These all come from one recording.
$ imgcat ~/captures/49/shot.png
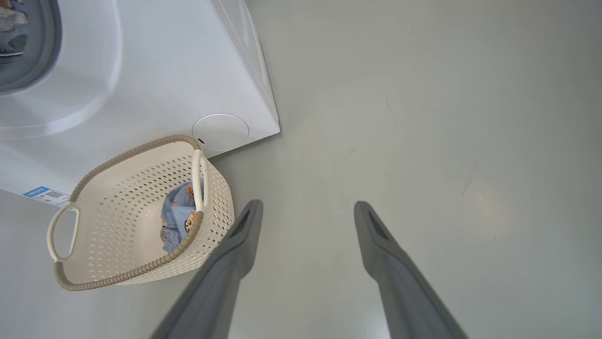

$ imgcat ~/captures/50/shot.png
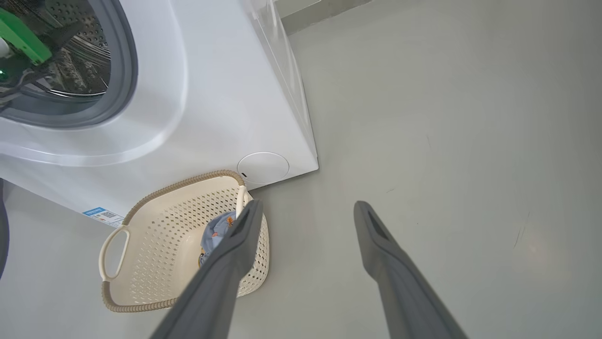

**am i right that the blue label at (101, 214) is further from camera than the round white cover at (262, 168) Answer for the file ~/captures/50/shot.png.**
yes

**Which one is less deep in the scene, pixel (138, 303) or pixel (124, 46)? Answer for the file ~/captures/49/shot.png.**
pixel (124, 46)

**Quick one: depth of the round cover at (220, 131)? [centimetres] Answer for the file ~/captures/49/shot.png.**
45

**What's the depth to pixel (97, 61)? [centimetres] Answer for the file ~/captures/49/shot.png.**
30

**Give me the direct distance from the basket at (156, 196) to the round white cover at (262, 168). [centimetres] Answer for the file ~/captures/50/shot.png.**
22

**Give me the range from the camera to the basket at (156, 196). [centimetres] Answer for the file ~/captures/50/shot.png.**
47

